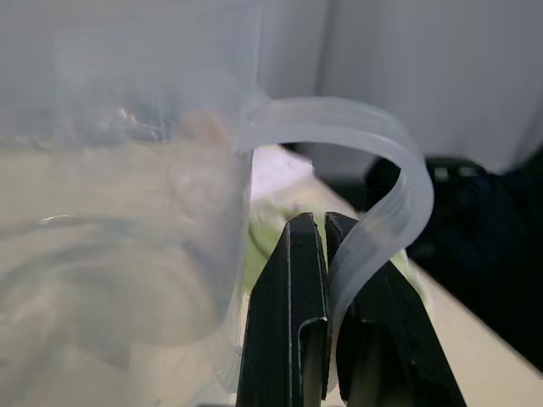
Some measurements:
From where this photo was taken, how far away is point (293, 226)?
8.0 cm
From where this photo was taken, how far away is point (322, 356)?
5.8 cm
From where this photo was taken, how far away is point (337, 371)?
7.1 cm
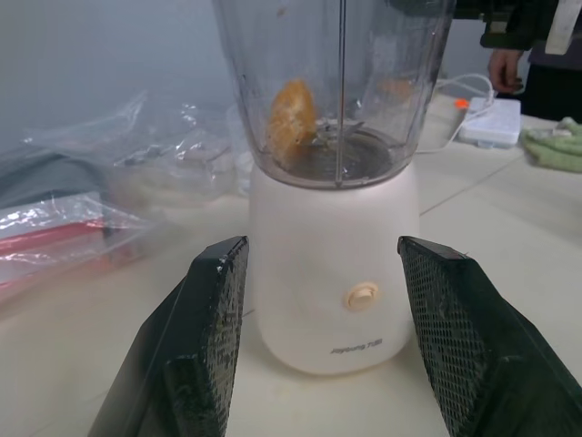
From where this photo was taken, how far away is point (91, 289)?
37.0 cm
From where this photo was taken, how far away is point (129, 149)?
48.4 cm
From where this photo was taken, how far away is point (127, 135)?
49.0 cm
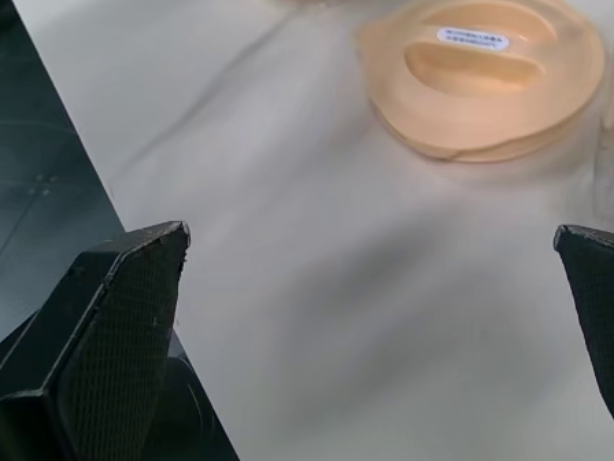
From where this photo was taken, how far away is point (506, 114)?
26.2 cm
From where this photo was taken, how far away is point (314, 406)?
22.6 cm
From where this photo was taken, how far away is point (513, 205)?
25.7 cm
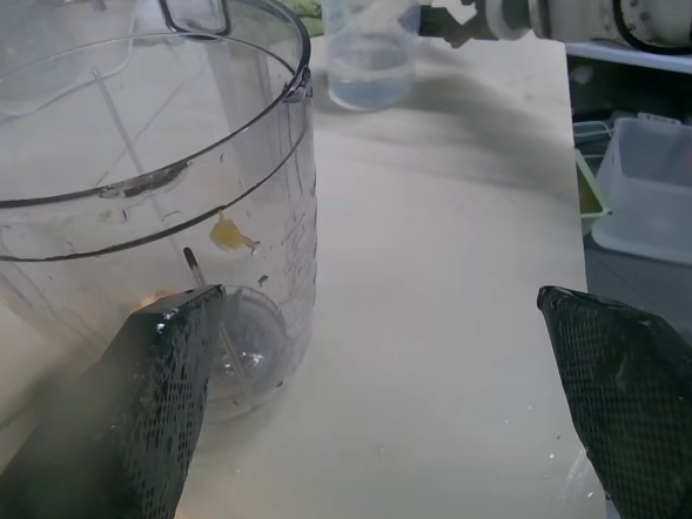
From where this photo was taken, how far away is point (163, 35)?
18.9 cm
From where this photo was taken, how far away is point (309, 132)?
14.1 cm
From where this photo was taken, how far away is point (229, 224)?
12.9 cm
